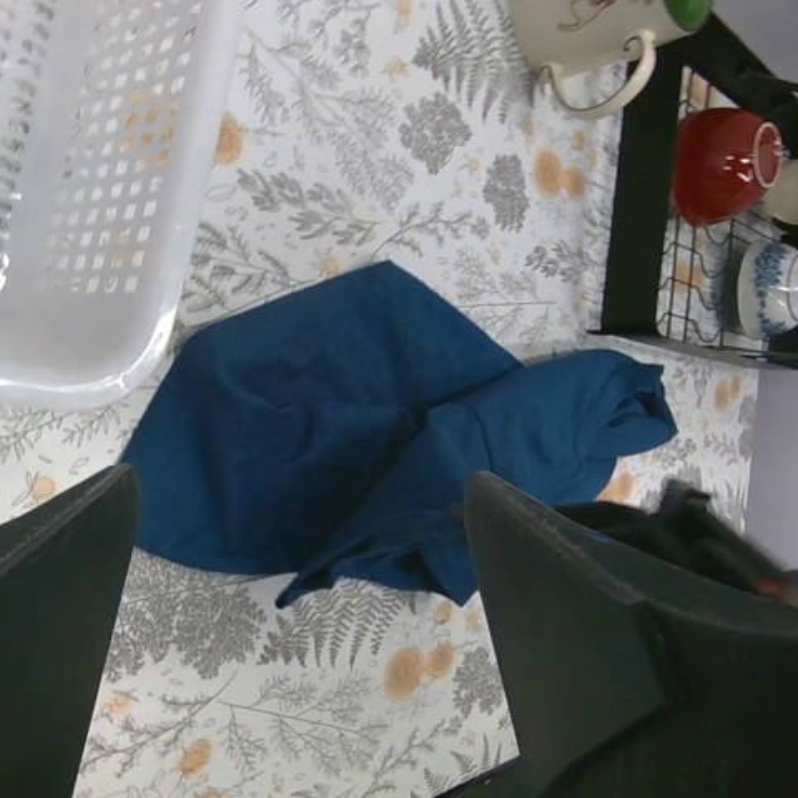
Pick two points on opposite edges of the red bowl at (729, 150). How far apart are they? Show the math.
Actual span ≈ 10.1 cm
Opposite edges: (728, 108), (728, 218)
Span in the image = 218 − 108 = 110 px
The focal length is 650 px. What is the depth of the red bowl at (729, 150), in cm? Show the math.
Distance from the camera = focal length × actual span / span in the image = 650 × 10.1 / 110 = 59.7 cm
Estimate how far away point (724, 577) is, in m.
0.225
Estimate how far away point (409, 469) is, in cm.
40.4
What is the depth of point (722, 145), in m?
0.602
